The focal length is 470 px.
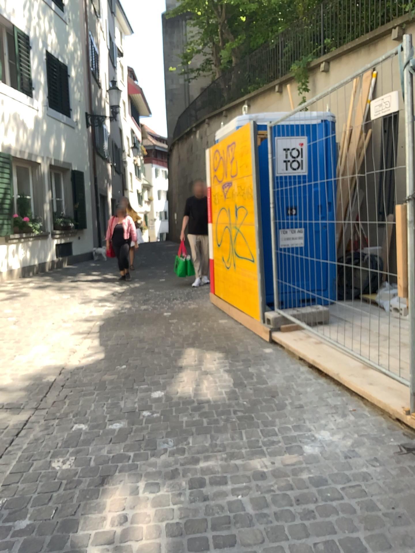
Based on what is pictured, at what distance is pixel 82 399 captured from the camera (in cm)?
338

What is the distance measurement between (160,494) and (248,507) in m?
0.43

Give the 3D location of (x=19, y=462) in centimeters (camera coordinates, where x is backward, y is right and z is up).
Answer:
(-256, -104, -103)

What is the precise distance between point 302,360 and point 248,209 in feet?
5.73

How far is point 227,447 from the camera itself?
259 cm

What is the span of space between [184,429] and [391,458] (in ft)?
3.85

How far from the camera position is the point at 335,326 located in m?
4.35

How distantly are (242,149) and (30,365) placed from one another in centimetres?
291

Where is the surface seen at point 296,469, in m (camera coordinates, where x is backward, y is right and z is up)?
(-2.34, 0.44, -0.97)

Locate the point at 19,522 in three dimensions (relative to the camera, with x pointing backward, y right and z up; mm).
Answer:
(-2061, -834, -1096)

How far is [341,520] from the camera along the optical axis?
194 centimetres

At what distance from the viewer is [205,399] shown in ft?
10.7

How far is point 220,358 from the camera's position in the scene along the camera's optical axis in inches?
163

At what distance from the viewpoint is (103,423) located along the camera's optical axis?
2979 mm

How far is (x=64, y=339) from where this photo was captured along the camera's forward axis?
197 inches

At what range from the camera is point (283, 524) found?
193 cm

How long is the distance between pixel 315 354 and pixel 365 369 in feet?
1.90
